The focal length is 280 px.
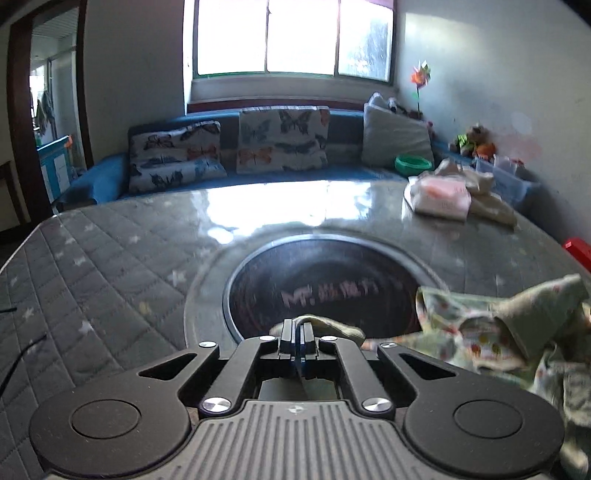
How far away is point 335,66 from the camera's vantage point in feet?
7.491

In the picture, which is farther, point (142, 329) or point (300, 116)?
point (300, 116)

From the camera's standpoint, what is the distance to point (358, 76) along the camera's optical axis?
2.402 m

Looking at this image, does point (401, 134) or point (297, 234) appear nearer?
point (297, 234)

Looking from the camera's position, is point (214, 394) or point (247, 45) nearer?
point (214, 394)

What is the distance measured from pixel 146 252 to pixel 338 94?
262.9 centimetres

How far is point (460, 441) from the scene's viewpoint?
0.041 meters

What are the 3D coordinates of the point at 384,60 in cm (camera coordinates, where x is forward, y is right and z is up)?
(234.2, 95.8, 219.5)

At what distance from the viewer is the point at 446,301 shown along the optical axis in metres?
0.268

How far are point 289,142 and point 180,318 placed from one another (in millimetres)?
1653

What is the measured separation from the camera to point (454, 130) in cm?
185.5

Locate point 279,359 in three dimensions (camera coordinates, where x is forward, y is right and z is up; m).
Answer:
(0.099, -0.007, -0.038)

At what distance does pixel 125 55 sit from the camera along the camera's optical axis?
1.213m

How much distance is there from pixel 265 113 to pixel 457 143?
4.818 ft

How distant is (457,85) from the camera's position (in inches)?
65.39

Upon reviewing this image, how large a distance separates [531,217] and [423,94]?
1564mm

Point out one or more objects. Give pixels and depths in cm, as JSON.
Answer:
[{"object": "printed garment", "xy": [491, 332], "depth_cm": 22.7}]

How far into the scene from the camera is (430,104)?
2.032 metres
